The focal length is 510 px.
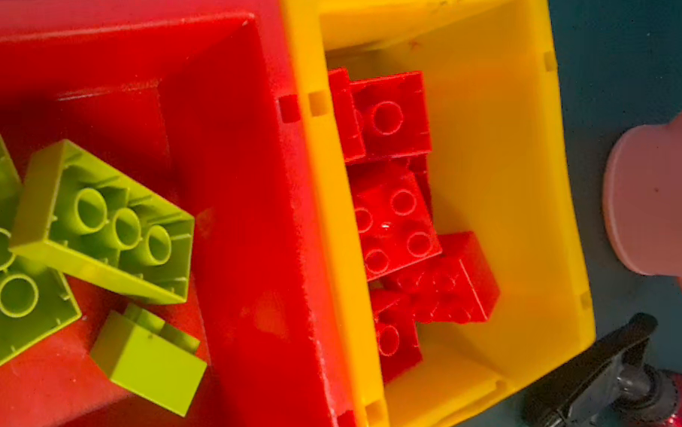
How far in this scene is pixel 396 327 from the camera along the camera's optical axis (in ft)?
0.803

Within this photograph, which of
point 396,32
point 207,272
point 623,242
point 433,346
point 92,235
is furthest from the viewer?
point 623,242

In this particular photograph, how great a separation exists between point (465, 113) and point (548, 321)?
0.280 feet

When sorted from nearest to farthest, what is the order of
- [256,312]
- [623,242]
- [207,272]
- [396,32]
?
[256,312] < [207,272] < [396,32] < [623,242]

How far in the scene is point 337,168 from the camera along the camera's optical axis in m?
0.155

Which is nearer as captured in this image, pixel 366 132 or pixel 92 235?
pixel 92 235

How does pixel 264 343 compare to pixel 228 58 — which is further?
pixel 264 343

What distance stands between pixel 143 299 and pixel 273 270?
0.190ft

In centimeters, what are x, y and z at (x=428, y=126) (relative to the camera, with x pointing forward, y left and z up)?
(22.5, -3.2, 3.4)

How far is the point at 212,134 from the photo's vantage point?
168 mm

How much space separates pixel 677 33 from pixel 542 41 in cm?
28.6

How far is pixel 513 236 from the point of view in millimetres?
242

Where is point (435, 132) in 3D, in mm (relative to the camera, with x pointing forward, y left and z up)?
(247, -38, 34)

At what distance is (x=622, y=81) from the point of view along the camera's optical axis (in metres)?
0.413

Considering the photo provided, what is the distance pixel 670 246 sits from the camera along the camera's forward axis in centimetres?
38.6

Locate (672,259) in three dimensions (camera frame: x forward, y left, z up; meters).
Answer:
(0.390, -0.190, -0.023)

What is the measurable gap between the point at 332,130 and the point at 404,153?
68mm

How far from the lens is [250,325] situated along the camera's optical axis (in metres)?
0.180

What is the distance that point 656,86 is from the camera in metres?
0.438

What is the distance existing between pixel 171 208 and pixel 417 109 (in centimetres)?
10.9

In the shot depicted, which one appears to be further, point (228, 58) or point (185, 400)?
point (185, 400)

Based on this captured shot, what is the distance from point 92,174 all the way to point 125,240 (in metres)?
0.024

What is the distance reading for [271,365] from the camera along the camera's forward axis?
17.6 centimetres
